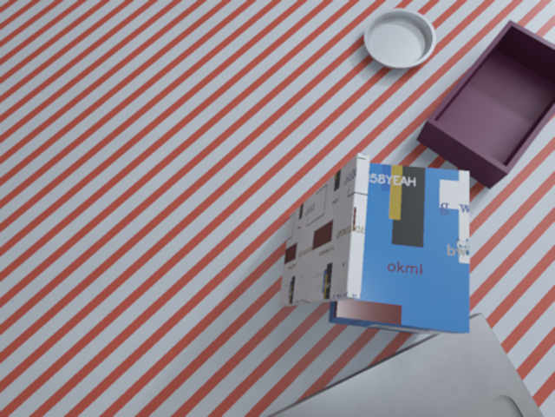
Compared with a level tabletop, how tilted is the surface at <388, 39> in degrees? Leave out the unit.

0

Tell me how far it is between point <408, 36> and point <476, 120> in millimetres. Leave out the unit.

113

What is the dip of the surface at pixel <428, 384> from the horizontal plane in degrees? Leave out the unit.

0

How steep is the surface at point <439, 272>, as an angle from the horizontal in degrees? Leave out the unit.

0

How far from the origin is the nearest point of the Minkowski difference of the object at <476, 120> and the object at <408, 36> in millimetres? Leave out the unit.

41

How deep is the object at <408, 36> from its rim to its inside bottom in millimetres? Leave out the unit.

9

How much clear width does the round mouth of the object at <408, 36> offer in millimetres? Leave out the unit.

65

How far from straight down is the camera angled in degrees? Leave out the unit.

17

